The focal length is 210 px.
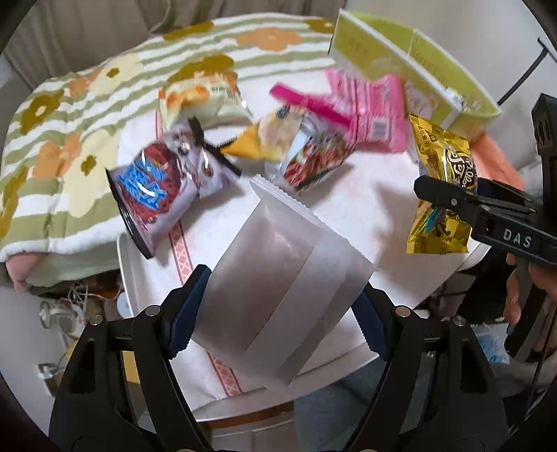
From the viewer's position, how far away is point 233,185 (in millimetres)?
239

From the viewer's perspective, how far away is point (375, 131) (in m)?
0.242

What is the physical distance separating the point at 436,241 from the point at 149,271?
0.283 m

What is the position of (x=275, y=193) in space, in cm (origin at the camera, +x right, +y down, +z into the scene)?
(-0.1, -0.9, 10.2)

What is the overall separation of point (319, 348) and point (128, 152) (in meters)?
0.348

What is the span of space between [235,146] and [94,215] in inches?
17.68

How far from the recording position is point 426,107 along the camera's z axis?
20.9 cm

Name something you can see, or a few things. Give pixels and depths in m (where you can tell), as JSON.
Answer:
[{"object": "white table", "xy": [366, 209], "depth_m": 0.242}, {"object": "yellow bag", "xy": [265, 139], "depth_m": 0.199}, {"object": "red bag", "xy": [313, 163], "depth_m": 0.177}, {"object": "white translucent pouch", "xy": [279, 243], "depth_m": 0.097}, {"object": "flowered blanket", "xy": [87, 104]}]

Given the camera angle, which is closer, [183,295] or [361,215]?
[183,295]

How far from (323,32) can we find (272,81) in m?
0.884

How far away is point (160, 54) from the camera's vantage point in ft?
2.105

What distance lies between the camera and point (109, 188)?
40.1 cm

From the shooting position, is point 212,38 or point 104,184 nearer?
point 104,184

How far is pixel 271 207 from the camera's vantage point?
0.338 ft

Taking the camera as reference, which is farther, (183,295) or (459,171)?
(459,171)

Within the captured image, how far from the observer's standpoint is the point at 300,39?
2.399 ft

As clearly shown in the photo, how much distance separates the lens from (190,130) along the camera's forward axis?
207 millimetres

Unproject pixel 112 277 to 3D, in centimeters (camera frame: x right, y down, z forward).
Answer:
(-75.9, 29.2, 72.4)
